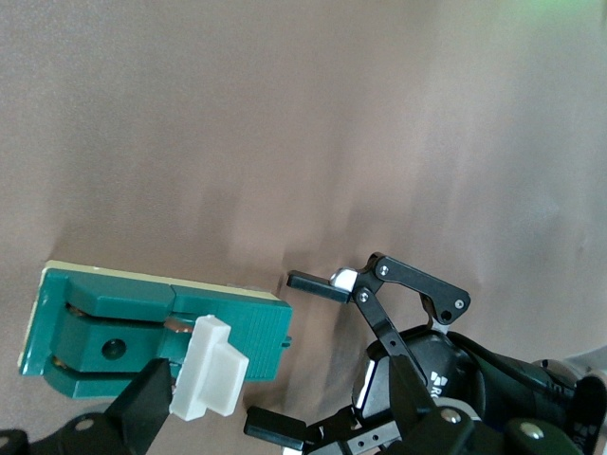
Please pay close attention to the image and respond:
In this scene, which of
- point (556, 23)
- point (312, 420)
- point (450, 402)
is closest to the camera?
point (450, 402)

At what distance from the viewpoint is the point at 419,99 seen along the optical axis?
0.272 metres

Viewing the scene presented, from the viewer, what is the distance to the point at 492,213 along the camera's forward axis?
341 mm

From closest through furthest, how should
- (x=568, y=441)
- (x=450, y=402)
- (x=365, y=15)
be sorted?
1. (x=568, y=441)
2. (x=450, y=402)
3. (x=365, y=15)

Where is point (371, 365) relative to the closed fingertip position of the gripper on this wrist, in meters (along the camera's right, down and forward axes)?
(0.050, 0.022, 0.055)

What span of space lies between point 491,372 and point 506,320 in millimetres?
209

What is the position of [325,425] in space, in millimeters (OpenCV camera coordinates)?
(13, 124, 230)

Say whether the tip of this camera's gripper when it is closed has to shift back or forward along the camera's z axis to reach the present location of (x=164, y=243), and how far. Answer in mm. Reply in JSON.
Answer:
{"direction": "forward", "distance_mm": 30}

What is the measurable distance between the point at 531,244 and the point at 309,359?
0.916ft

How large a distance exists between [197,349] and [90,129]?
0.113 m

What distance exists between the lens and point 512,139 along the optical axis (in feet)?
1.118

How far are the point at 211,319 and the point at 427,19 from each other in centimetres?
25.7

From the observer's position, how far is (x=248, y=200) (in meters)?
0.214

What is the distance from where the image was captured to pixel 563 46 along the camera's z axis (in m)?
0.362

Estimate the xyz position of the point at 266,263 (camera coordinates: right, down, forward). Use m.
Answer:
(-0.024, 0.021, 0.227)

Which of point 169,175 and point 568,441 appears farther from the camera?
point 169,175

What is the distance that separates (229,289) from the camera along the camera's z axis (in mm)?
206

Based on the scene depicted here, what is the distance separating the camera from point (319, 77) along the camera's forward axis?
0.742 ft

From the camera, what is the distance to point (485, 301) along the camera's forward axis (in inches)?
14.02

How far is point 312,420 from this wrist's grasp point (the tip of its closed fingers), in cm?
13.1

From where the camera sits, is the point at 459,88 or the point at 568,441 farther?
the point at 459,88

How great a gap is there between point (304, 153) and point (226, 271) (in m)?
0.087

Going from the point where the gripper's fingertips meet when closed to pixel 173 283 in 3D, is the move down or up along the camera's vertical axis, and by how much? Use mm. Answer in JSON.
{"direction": "up", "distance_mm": 31}

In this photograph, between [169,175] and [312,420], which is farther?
[312,420]

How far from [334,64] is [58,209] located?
6.86 inches

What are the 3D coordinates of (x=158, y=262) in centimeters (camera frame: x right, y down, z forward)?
(-7.8, 1.8, 19.3)

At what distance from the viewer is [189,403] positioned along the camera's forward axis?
0.134 meters
